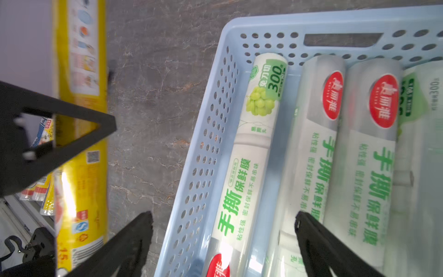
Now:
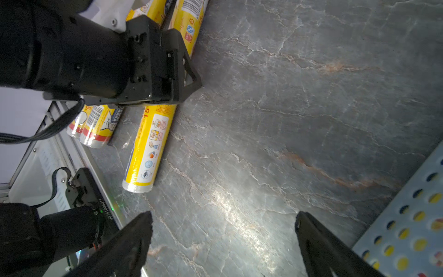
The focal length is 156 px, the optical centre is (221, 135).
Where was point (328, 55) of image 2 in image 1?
[184, 81]
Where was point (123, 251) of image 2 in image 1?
on the gripper
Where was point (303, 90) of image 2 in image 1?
[177, 103]
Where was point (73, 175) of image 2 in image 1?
[28, 240]
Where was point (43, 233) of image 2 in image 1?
moved
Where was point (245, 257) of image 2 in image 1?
[169, 221]
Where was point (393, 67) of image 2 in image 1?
hidden
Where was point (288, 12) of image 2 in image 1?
[162, 66]
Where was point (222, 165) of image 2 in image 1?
[143, 167]
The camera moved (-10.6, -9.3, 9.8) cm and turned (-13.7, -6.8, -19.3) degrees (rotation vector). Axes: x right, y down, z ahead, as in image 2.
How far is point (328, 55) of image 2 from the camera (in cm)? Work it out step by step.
Match in image 1: (184, 81)
Lens distortion: small, but non-square pixels can throw off triangulation
Estimated depth ~ 16.9 cm
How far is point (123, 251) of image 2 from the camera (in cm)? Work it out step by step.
Match in image 1: it moves with the camera, so can't triangulate
Estimated depth ~ 7.2 cm
